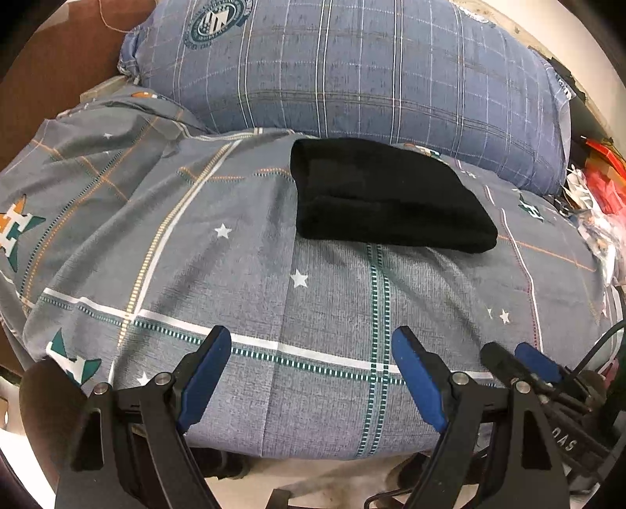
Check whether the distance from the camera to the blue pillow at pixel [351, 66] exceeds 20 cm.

yes

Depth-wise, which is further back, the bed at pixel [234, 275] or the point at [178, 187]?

the point at [178, 187]

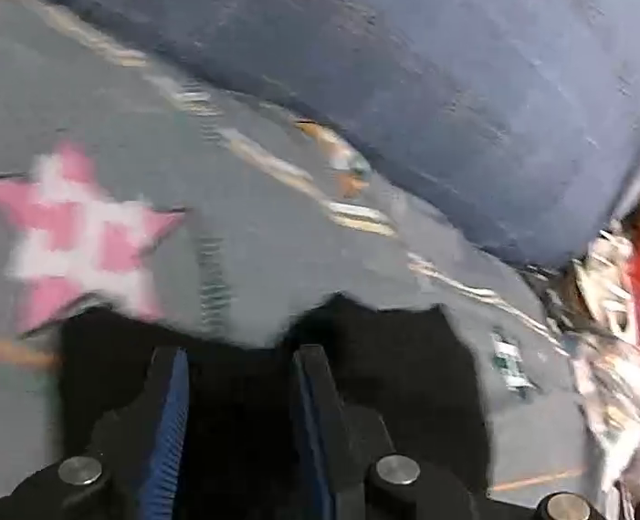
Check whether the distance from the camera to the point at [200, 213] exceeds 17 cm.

yes

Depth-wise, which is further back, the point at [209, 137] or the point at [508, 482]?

the point at [508, 482]

